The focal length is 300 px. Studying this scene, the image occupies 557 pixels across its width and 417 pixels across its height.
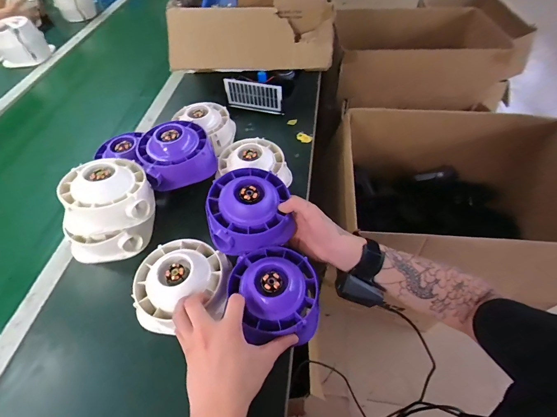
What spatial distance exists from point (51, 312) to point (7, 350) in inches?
2.65

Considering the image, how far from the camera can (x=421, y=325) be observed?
50.6 centimetres

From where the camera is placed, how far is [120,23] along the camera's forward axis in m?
1.118

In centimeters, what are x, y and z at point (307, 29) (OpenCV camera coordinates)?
(7.1, -42.8, 71.9)

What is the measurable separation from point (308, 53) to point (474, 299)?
2.055 feet

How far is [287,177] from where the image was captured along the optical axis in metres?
0.626

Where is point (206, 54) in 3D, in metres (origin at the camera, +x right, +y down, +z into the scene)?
(-0.184, -0.397, 0.770)

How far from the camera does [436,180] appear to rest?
958 millimetres

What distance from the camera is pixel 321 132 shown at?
1.478m

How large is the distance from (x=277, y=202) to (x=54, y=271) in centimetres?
39.8

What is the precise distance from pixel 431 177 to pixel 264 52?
2.094 feet

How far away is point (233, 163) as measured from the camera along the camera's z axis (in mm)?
577

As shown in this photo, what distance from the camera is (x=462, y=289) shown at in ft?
1.506

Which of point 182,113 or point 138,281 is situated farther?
point 182,113

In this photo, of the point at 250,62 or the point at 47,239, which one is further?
the point at 250,62

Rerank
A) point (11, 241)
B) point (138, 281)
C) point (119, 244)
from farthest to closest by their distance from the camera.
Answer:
point (11, 241) > point (119, 244) > point (138, 281)

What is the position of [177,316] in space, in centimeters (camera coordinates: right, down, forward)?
(-12.9, 13.8, 38.2)

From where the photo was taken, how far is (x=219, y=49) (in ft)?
2.506

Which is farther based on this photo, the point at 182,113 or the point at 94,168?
the point at 182,113

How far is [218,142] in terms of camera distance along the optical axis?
2.162ft

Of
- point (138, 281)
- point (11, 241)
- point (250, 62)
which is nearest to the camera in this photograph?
point (138, 281)

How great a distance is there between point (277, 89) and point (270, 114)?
8.0cm

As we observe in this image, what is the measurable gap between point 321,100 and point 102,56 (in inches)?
35.69
